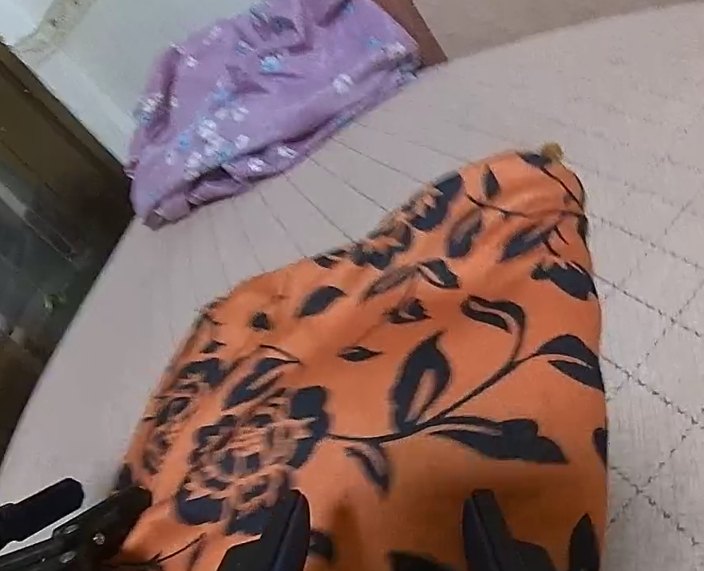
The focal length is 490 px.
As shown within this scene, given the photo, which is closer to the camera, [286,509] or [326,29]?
[286,509]

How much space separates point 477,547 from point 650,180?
213mm

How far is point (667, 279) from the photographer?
0.566 ft

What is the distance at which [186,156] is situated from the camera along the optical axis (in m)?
0.50

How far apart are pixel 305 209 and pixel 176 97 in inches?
16.68

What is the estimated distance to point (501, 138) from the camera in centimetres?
32.0

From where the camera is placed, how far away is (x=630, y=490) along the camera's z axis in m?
0.13

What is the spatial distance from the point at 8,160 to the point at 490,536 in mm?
1138

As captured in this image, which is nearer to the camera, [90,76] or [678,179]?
[678,179]

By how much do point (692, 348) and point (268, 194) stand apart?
411 mm

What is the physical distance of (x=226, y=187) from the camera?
1.705ft

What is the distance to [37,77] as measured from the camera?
0.88 metres

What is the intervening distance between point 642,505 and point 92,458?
0.38 m

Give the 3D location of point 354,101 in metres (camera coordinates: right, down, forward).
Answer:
(0.001, -0.186, 0.466)

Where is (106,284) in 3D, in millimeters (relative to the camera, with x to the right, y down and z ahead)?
(-367, -14, 666)

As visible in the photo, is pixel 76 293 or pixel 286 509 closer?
pixel 286 509

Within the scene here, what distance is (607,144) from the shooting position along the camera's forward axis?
0.25 m

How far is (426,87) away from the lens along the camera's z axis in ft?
1.56

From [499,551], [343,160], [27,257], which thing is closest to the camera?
[499,551]

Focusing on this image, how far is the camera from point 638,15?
0.36 meters

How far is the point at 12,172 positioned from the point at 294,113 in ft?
2.55

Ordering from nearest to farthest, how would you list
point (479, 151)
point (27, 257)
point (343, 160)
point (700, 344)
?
1. point (700, 344)
2. point (479, 151)
3. point (343, 160)
4. point (27, 257)

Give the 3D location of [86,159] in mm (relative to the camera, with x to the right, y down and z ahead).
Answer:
(-618, -316, 999)
